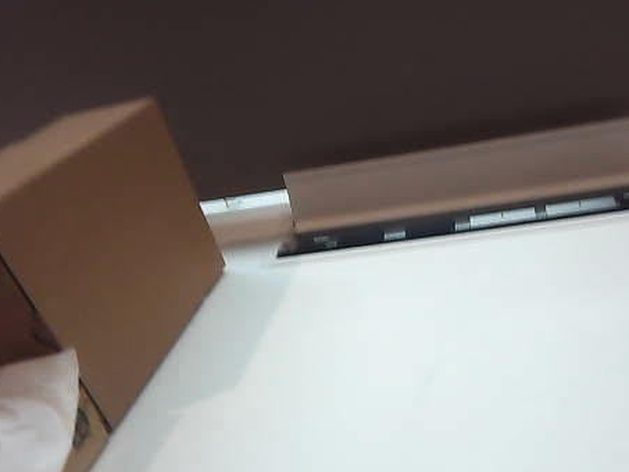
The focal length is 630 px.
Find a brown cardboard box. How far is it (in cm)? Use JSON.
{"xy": [75, 242], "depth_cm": 43.0}
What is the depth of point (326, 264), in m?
0.612
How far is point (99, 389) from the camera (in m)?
0.435
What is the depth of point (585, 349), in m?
0.431
